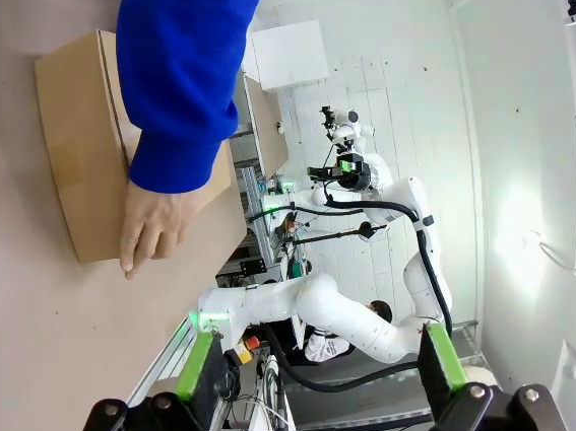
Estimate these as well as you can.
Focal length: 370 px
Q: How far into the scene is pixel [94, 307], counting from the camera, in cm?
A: Somewhere near 40.2cm.
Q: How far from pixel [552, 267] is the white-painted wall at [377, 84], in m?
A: It's about 2.112m.
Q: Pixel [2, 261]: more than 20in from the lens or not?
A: no
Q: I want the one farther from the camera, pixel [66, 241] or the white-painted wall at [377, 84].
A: The white-painted wall at [377, 84] lies farther out.
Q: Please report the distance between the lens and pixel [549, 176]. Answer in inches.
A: It's 79.4in away.
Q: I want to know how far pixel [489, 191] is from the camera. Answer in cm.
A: Roughly 301.6cm from the viewpoint.
